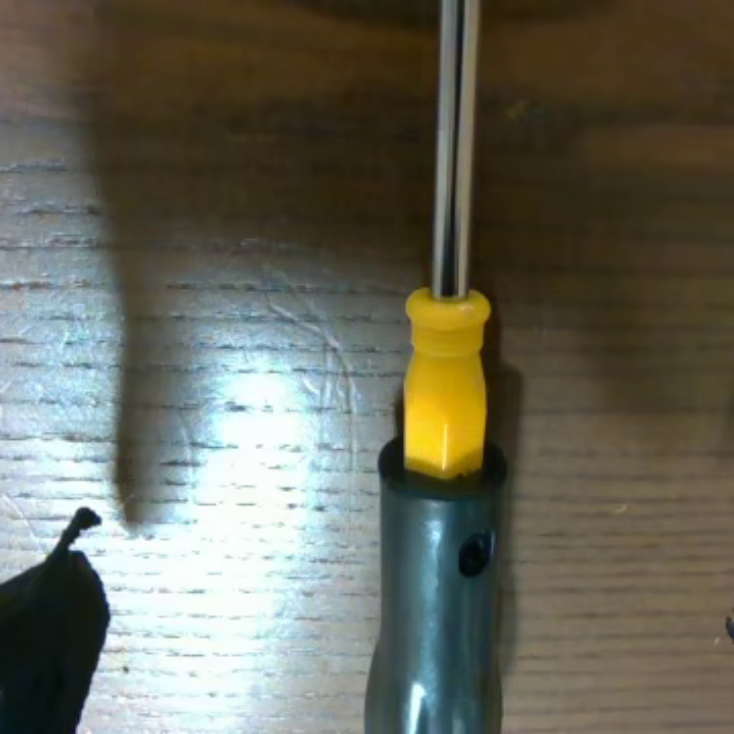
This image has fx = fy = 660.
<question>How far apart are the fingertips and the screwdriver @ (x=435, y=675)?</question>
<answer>0.5 in.</answer>
